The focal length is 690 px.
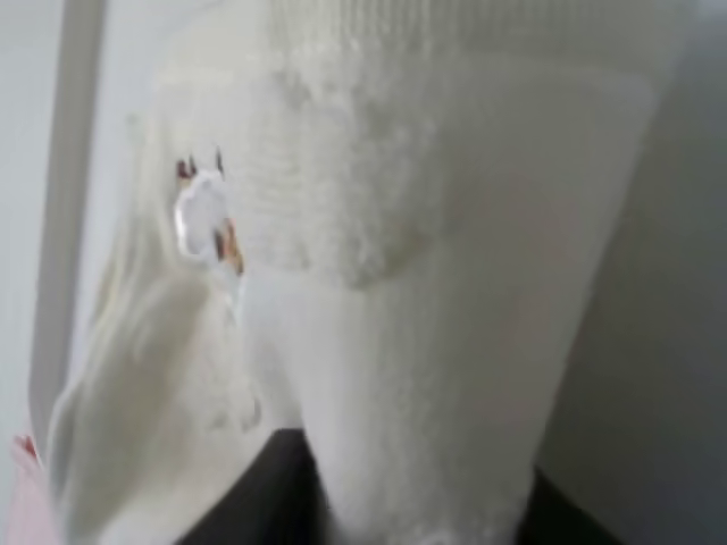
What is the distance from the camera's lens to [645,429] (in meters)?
0.12

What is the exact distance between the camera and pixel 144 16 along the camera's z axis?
0.759 ft

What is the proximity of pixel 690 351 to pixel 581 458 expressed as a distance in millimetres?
29

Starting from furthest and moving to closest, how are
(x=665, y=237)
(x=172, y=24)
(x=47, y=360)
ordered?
(x=47, y=360)
(x=172, y=24)
(x=665, y=237)

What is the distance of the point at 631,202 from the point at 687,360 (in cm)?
2.8

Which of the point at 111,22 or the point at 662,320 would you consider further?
the point at 111,22

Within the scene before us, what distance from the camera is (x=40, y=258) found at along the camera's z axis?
0.30m

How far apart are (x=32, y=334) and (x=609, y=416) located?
0.883 ft

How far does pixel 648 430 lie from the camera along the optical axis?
120mm

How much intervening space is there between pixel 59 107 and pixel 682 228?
0.819 feet

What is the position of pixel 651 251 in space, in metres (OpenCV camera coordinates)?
(0.048, -0.004, 0.117)

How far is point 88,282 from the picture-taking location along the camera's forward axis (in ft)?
0.91

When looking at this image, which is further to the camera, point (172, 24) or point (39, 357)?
point (39, 357)

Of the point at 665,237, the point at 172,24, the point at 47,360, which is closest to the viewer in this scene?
the point at 665,237

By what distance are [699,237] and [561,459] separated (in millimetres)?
48

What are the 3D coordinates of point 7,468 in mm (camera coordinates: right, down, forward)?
(-179, 96, 348)

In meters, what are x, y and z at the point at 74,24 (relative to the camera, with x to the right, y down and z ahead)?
(-0.112, -0.096, 0.269)

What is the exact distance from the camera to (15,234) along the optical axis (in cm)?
32.5

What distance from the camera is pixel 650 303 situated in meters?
0.12

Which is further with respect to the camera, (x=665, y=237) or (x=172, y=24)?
(x=172, y=24)

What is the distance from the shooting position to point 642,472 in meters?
0.12

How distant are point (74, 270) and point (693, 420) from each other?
0.804 feet

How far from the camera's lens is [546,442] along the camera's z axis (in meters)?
0.13
